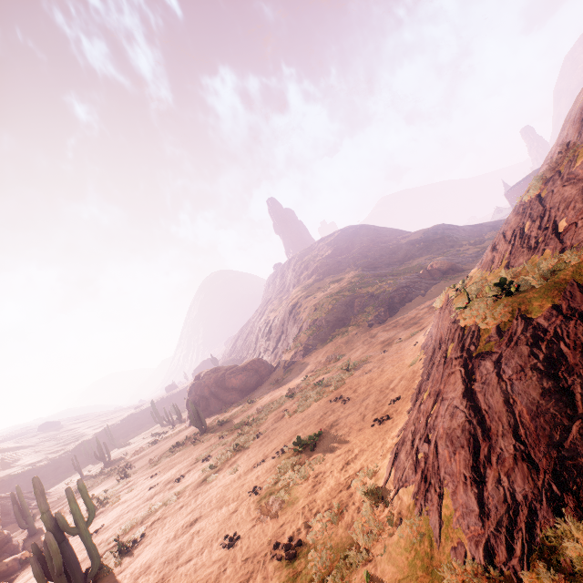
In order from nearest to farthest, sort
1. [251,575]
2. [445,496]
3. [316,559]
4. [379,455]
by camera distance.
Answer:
[445,496], [316,559], [251,575], [379,455]

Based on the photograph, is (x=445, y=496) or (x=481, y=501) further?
(x=445, y=496)

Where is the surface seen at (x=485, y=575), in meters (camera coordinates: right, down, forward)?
(2.56, 3.76, 3.86)

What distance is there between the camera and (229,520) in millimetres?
9062

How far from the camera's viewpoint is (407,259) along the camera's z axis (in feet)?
193

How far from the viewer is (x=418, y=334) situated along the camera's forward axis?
19.2m

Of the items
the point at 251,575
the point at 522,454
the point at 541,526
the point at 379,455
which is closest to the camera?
the point at 541,526

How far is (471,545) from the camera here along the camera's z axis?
14.2ft

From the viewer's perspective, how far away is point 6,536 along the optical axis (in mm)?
17219

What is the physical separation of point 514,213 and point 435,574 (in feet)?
41.0

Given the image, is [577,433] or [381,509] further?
[381,509]

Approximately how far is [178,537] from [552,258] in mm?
13739

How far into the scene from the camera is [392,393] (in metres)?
12.0

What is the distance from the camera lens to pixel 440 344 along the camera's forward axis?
10.8m

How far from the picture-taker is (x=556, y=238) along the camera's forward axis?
24.7ft

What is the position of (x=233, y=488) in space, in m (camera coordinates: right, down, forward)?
(-2.21, 7.53, 11.13)

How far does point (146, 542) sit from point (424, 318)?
22.7m

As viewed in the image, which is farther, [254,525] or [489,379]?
[254,525]

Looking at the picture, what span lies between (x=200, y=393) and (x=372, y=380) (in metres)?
25.2

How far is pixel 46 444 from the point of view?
6594cm

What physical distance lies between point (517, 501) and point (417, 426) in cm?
252

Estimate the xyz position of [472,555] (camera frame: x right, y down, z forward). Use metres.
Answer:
(2.64, 3.85, 4.25)

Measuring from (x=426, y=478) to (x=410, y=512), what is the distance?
67 cm
